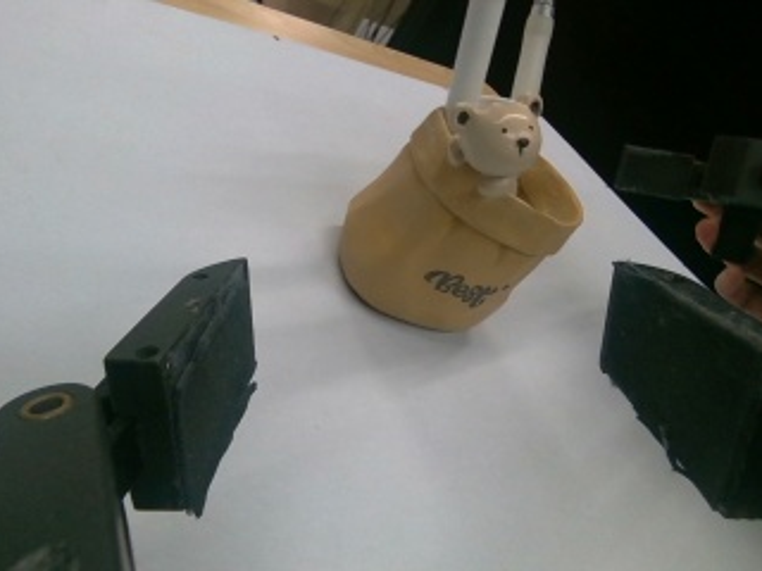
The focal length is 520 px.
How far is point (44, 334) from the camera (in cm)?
14.3
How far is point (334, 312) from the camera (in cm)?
21.3
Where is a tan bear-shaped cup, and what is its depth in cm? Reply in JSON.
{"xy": [470, 210], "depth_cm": 19.0}
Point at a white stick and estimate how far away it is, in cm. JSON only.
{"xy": [482, 41], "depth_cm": 19.7}
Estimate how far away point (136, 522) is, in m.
0.124
